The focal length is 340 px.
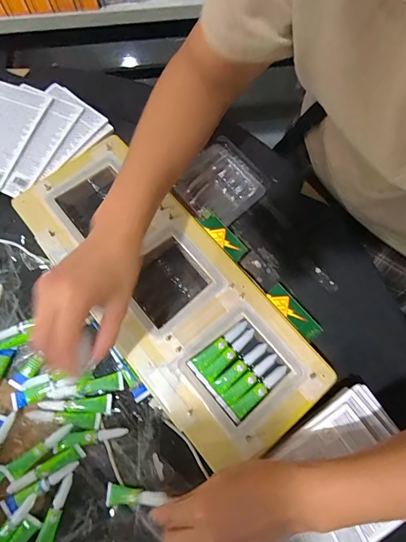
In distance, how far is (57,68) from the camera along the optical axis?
67.5 cm

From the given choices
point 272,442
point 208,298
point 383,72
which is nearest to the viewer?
point 383,72

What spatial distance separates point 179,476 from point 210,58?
0.43m

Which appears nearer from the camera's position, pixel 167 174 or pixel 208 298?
pixel 167 174

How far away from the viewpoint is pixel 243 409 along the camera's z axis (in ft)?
1.23

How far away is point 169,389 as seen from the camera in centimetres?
37.8

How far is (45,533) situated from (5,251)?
331 millimetres

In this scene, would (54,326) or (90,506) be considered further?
(90,506)

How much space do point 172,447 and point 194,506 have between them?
107 mm

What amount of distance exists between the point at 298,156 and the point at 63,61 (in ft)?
1.62

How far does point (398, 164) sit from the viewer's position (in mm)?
272

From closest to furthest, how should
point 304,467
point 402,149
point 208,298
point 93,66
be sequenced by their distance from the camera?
point 402,149 → point 304,467 → point 208,298 → point 93,66

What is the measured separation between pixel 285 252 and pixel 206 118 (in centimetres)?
20.7

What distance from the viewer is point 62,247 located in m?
0.43

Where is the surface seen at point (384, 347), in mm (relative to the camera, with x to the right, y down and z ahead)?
(228, 96, 430)

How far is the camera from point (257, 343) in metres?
0.40

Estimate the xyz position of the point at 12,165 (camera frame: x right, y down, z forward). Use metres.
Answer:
(-0.272, -0.150, 0.494)

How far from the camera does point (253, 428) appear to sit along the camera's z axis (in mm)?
367

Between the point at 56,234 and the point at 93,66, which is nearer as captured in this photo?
the point at 56,234

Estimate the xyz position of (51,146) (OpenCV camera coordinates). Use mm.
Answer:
(-220, -181, 503)

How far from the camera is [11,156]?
496mm

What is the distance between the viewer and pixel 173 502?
31.9 cm

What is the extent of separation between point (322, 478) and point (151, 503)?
17.0 cm
